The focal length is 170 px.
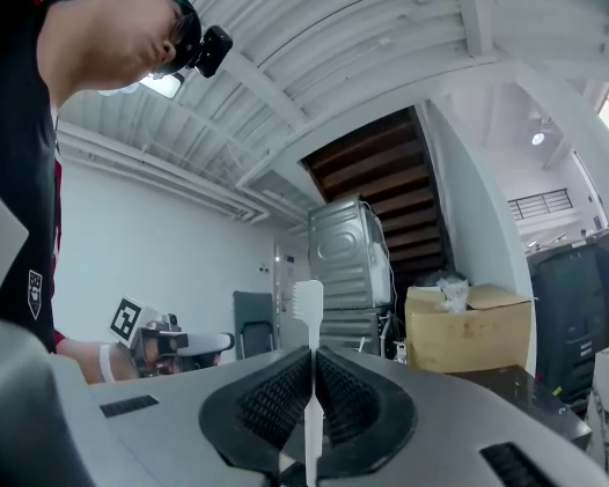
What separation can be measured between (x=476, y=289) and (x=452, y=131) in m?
1.08

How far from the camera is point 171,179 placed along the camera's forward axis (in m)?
1.69

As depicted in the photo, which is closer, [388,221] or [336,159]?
[336,159]

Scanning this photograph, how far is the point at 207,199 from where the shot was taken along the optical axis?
2.20 metres

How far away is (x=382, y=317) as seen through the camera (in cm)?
99.6

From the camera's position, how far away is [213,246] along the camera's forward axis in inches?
86.51

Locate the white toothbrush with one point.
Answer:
(308,305)

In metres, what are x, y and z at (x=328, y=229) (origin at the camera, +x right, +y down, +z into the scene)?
(0.183, -0.109, 1.349)

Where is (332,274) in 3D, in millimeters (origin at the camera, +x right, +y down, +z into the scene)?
(203, 225, 1230)

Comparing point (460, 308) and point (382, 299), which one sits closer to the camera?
point (460, 308)

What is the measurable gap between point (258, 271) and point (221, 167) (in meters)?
1.55

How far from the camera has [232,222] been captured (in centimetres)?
252.5

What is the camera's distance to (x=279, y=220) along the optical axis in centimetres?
304.5

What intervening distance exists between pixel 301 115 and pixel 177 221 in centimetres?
181.7

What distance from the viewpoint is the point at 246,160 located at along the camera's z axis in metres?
1.97

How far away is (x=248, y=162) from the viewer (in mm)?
1987

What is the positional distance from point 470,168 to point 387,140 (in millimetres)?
918

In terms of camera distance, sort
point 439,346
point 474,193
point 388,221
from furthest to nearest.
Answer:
point 388,221
point 474,193
point 439,346
